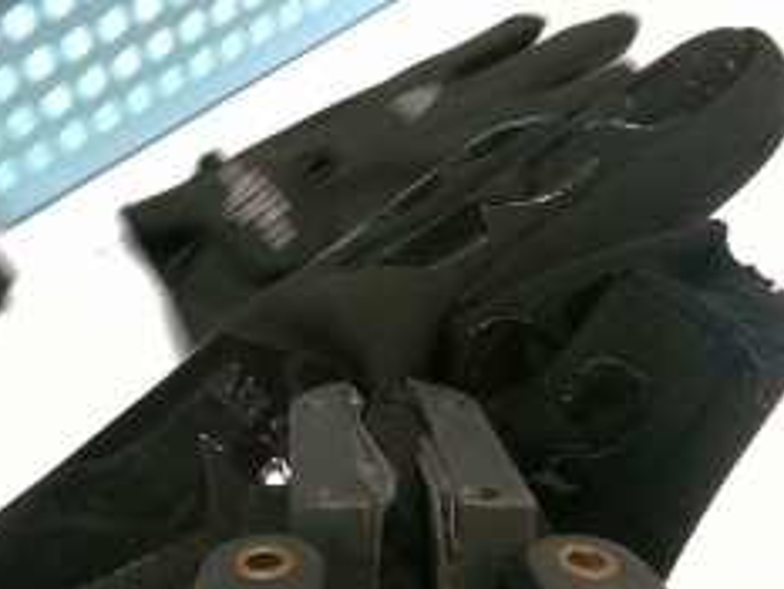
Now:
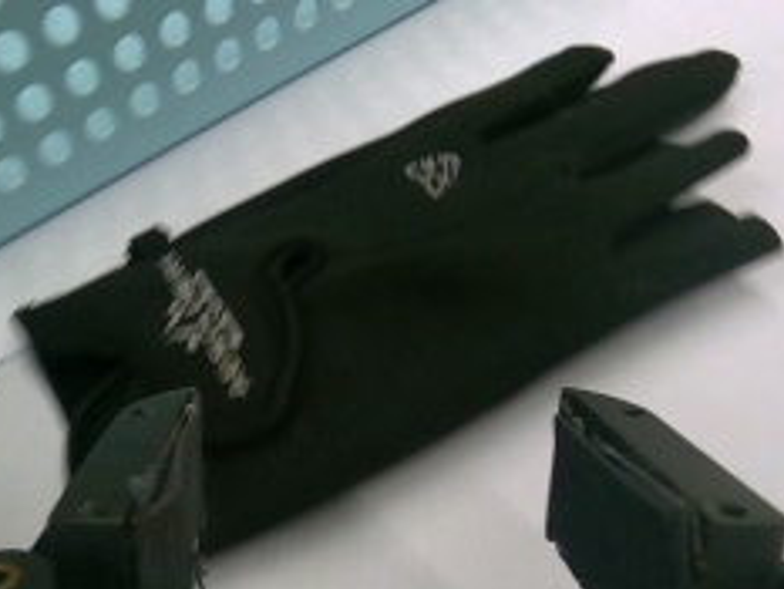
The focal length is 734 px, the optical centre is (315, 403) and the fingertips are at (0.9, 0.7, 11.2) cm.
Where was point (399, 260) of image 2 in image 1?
[393, 155]
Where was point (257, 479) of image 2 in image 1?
[296, 296]
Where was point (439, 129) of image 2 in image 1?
[427, 70]
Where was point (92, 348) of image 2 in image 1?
[176, 227]
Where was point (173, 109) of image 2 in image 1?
[218, 73]
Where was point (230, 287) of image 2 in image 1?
[276, 179]
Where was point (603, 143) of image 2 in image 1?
[540, 75]
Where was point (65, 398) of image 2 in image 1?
[159, 264]
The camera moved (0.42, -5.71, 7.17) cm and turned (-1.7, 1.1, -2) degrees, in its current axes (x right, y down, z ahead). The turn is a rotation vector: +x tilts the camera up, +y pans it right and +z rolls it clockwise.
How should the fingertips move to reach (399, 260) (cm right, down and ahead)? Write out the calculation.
Same point in image 1: (393, 155)
Lens distortion: small
With the camera's turn undone = (393, 155) rotated by (1.7, -1.1, 2) degrees = (389, 134)
Parallax in y = 134 - 260 = -126 px
Pixels from centre = 134 - 403 = -269 px
Depth = (focal length · move down - pixels from centre · move ahead) / parallax = (734 · (-5.71) - (-269) · 7.17) / (-126) = (-4191.14 - (-1928.73)) / (-126) = -2262.41 / (-126) = 18.0 cm
Right of the camera = (x - centre x) · depth / focal length = (399 - 315) · 18.0 / 734 = 2.1 cm
Down from the camera = (y - centre y) · depth / focal length = (260 - 403) · 18.0 / 734 = -3.5 cm
Offset = (right, down, depth) - fingertips = (2.1, -3.5, 18.0) - (0.9, 0.7, 11.2) = (1.2, -4.2, 6.8) cm
Would the fingertips close on that exact spot? no
